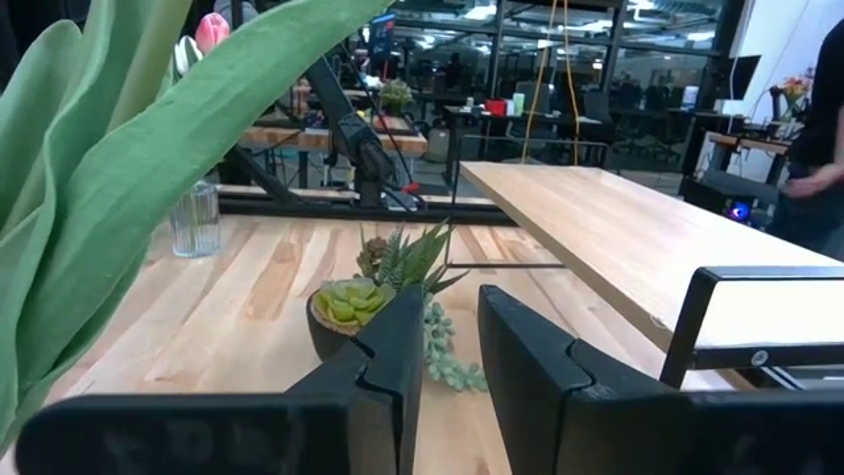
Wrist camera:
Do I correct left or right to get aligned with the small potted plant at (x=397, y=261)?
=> Left
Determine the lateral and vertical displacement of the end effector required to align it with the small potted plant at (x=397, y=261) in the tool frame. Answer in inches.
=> 1.2 in to the left, then 3.7 in down
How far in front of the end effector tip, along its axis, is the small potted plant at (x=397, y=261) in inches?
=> 9.3 in
